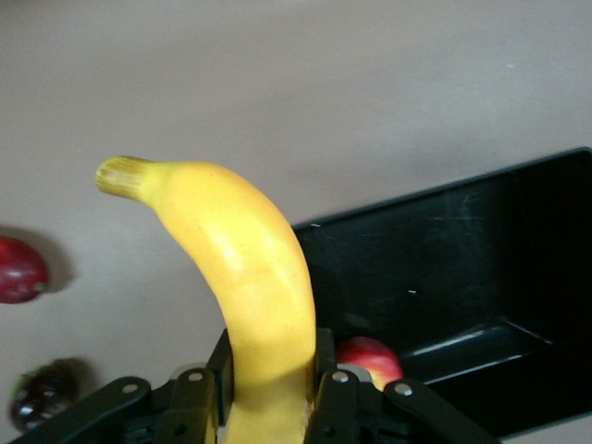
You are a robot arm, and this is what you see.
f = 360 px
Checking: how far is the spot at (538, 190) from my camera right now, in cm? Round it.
39 cm

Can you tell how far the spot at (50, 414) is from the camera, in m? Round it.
0.36 m

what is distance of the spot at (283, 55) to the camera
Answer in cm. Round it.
39 cm

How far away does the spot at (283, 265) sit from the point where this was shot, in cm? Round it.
13 cm

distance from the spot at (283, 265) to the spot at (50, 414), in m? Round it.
0.38 m

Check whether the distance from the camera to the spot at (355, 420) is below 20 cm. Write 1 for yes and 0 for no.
1

